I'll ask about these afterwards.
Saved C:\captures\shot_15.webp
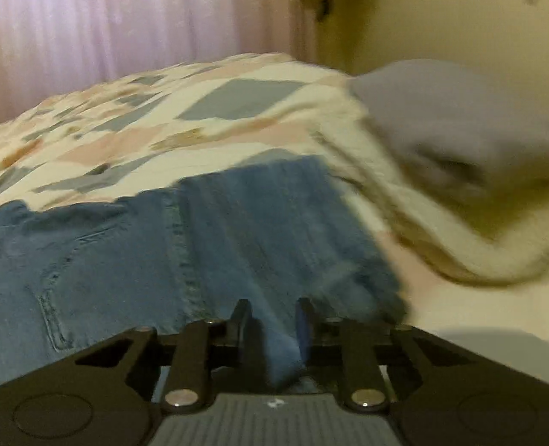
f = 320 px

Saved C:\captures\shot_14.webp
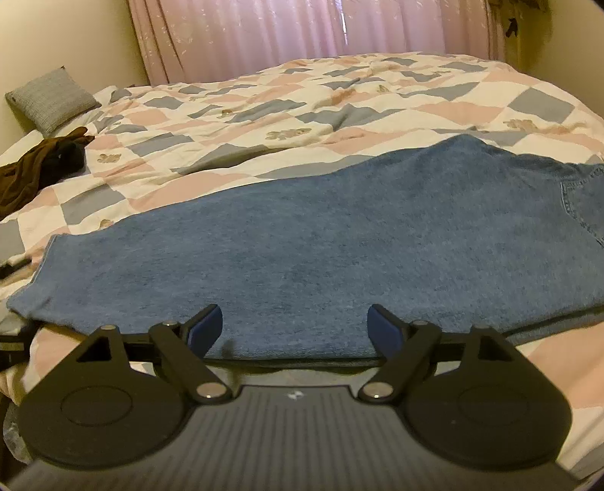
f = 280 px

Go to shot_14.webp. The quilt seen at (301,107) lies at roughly 561 mm from the camera.
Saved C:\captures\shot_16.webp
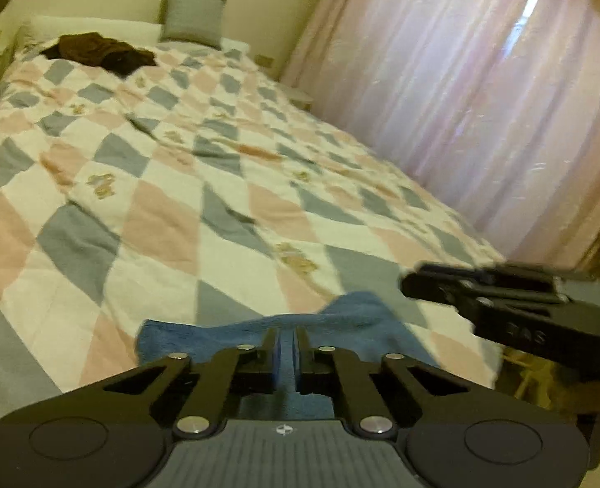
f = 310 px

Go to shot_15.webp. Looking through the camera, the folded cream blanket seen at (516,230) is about 176 mm away.
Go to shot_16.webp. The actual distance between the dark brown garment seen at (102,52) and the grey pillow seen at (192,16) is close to 899 mm.
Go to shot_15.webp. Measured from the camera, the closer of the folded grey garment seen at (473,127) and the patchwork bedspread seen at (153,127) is the folded grey garment.
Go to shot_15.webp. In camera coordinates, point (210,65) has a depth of 1038 mm.
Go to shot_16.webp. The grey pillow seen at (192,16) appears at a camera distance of 1412 mm.
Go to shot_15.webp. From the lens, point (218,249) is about 180 mm away.
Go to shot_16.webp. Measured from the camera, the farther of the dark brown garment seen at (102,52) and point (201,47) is point (201,47).
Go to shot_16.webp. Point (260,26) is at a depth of 1909 mm.
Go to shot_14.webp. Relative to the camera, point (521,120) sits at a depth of 402 mm.
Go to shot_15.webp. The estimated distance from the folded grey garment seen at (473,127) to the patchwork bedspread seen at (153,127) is 480 mm.
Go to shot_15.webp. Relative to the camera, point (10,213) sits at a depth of 249 mm.
